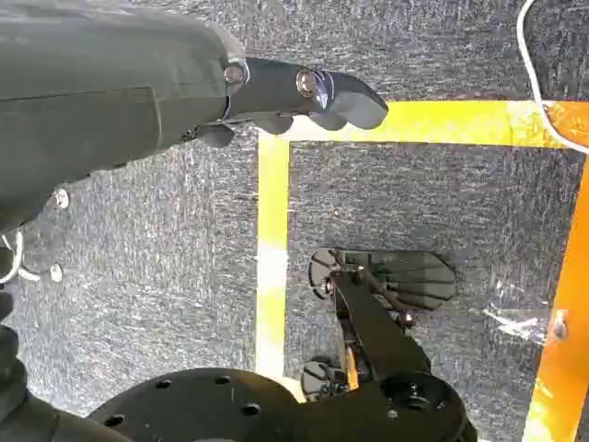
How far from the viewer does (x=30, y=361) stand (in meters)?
1.00

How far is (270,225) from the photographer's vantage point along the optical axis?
0.68m

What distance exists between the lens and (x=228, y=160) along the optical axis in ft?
2.27

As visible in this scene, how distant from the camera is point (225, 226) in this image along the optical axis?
0.71m

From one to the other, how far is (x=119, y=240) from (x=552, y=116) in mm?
782

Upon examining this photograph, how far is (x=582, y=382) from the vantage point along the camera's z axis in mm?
522

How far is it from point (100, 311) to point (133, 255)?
17.9cm

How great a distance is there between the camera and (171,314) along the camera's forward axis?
794mm

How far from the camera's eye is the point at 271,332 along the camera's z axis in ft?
2.32

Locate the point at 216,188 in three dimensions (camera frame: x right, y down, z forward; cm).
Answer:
(-14.2, -5.9, 71.0)

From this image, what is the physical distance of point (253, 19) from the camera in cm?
62.6

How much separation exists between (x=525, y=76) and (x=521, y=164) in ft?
0.35

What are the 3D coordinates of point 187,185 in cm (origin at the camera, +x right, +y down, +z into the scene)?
(-20.2, -6.6, 73.5)

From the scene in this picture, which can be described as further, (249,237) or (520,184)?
(249,237)

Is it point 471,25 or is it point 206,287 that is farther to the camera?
point 206,287

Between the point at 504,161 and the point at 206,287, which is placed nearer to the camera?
the point at 504,161

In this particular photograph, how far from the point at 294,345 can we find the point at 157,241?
337mm

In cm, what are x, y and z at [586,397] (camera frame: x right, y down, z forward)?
(38.3, 23.2, 52.4)

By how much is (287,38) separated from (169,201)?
367 millimetres

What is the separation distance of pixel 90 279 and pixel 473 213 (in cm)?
78.7

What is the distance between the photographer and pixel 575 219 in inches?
19.60
